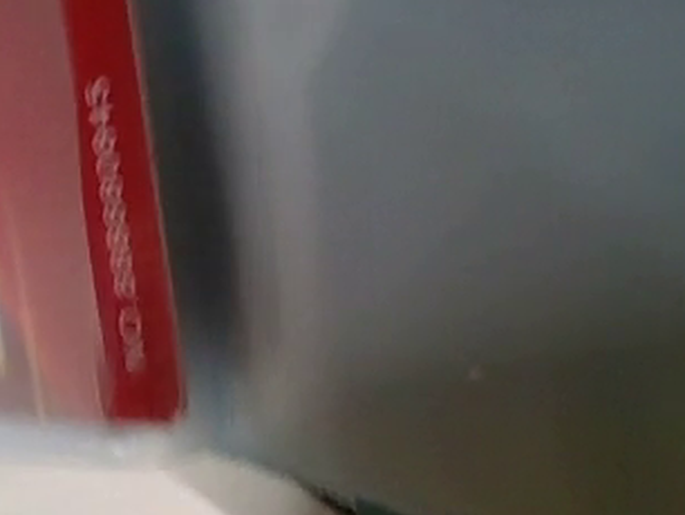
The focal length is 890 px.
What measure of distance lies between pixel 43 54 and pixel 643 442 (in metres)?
0.065

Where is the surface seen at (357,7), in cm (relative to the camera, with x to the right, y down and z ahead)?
(0.1, -2.4, 8.6)

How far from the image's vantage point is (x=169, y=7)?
0.318 feet

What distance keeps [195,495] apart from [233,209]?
0.036 m

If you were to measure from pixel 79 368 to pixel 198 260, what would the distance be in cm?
2.0

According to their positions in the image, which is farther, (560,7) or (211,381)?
(211,381)

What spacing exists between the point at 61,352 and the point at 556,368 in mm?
48

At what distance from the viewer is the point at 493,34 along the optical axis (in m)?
0.080

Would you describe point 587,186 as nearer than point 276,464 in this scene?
Yes

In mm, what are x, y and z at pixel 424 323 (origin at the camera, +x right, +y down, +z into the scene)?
(8, 7, 88)

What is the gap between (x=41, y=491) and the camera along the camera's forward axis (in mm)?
122

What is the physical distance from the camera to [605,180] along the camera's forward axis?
7.7 centimetres

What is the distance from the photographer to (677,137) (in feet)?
0.241

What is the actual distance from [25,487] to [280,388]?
0.050 metres

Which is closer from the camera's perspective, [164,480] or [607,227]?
[607,227]

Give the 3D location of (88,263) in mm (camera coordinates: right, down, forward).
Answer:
(-25, 1, 84)

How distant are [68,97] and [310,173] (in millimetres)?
25

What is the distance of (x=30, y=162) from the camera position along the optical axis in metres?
0.085

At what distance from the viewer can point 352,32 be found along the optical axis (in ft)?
0.284

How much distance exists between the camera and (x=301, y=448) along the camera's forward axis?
0.321ft

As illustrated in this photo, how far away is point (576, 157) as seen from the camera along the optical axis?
0.078 meters
